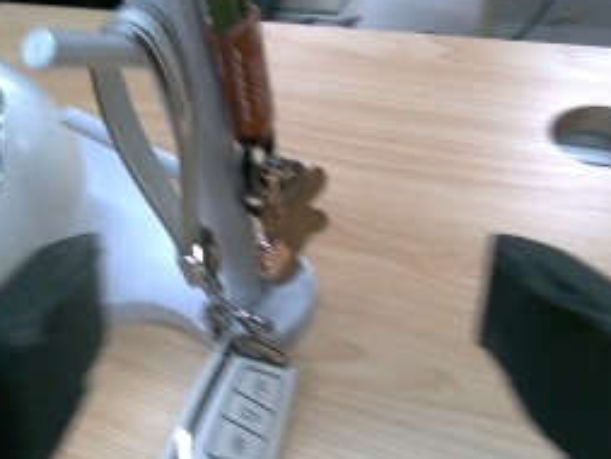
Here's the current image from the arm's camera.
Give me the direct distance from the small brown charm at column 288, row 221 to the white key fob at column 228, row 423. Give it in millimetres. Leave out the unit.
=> 75
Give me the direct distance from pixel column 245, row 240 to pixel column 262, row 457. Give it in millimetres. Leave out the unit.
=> 78
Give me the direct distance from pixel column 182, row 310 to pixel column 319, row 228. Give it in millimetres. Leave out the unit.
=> 72
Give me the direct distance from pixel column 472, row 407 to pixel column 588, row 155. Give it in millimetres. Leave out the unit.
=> 155
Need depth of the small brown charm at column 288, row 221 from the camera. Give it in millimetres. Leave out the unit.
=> 197
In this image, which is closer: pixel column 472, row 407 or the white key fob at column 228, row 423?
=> white key fob at column 228, row 423
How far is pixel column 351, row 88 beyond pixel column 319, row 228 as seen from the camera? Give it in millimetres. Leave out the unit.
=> 120
